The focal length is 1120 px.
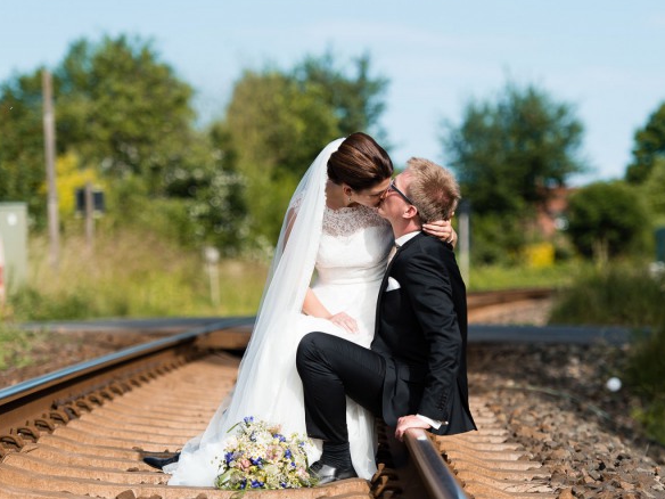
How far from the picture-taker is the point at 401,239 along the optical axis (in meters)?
4.58

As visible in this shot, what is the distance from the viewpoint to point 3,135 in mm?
30432

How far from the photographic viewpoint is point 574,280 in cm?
1814

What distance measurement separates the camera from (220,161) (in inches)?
1533

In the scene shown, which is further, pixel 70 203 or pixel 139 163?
pixel 139 163

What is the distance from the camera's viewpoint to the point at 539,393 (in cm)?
875

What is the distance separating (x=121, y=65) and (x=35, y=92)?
15.0 metres

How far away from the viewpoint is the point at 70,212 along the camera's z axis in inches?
1624

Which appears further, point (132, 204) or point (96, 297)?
point (132, 204)

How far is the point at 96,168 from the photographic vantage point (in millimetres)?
58576

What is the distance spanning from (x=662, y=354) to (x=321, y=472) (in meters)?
5.01

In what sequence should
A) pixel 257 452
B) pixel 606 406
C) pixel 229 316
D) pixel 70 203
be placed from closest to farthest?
pixel 257 452 < pixel 606 406 < pixel 229 316 < pixel 70 203

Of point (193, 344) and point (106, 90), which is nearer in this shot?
point (193, 344)

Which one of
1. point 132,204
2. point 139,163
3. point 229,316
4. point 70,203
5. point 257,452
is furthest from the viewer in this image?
point 139,163

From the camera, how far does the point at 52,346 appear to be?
444 inches

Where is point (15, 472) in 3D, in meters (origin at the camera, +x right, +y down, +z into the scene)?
(-1.22, 0.86, 4.29)

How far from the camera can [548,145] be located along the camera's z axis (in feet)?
178

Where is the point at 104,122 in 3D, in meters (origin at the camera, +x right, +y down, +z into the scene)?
(-12.65, -7.03, 61.80)

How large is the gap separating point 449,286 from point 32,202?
87.7 ft

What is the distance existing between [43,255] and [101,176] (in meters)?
36.5

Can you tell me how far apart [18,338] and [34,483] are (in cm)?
737

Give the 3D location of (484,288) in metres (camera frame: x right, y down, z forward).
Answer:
(4.78, 1.24, 35.09)

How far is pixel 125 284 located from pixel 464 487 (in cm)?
1781
